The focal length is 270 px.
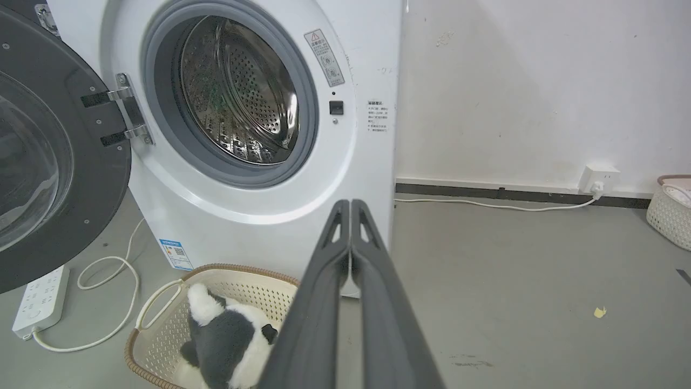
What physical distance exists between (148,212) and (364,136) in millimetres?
574

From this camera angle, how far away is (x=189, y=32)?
46.1 centimetres

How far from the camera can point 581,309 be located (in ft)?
2.01

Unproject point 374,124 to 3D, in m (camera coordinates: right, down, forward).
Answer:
(0.047, -0.104, 0.407)

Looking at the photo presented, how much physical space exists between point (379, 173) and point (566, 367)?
552 millimetres

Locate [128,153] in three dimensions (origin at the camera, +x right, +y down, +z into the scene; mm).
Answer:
(-427, -77, 512)

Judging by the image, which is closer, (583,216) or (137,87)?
(137,87)

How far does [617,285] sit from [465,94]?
67.2 centimetres

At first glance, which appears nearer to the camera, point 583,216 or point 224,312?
point 224,312

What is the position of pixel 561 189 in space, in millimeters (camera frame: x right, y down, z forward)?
(778, -8, 933)

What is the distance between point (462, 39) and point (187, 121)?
775 mm

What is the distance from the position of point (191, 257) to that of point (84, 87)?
1.458 ft

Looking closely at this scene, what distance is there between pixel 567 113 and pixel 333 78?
828 millimetres

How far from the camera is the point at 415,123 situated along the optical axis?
36.64 inches

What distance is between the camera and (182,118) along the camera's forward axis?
562 millimetres

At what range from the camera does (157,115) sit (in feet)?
1.67

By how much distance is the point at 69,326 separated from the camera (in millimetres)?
638

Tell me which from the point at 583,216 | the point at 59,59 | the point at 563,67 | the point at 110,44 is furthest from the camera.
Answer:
the point at 583,216

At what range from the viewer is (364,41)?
0.35 metres

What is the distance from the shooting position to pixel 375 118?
0.40m

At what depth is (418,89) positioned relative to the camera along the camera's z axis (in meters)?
0.87

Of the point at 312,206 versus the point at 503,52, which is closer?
the point at 312,206

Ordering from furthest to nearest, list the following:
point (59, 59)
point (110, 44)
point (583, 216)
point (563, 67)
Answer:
point (583, 216) > point (563, 67) > point (110, 44) > point (59, 59)
